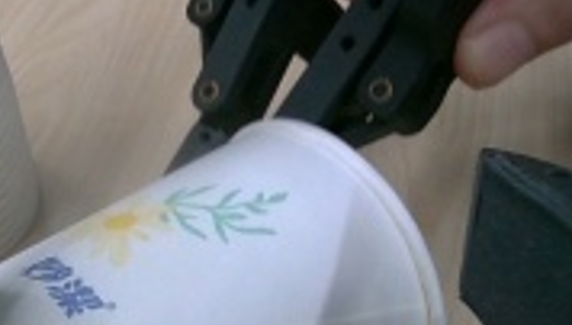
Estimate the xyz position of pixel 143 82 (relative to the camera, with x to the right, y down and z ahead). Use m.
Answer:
(-0.066, -0.037, 0.315)

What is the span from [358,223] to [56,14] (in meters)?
0.279

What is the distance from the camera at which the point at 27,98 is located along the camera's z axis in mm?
302

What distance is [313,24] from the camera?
0.185m

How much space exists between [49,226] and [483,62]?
0.563 feet

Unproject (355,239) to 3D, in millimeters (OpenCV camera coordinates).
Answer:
(10, 12, 112)

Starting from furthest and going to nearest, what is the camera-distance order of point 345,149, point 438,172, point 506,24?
1. point 438,172
2. point 506,24
3. point 345,149

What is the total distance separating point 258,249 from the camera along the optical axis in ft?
0.351

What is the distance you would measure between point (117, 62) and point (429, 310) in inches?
9.35

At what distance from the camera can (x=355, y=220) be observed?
11.4 centimetres

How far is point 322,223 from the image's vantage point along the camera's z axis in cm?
11.2

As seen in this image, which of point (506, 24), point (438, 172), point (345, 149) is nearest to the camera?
point (345, 149)

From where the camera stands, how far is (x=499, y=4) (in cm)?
15.0

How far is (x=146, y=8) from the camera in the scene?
355 mm

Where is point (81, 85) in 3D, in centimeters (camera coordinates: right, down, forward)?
(-9.4, -3.6, 31.0)

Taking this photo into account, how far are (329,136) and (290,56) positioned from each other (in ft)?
0.183

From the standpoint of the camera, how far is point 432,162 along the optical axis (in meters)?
0.294

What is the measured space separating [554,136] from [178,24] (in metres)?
0.176

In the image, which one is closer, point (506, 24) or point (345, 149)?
point (345, 149)

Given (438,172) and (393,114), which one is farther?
(438,172)

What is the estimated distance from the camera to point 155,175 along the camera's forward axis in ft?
0.912

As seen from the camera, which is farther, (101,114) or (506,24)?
(101,114)
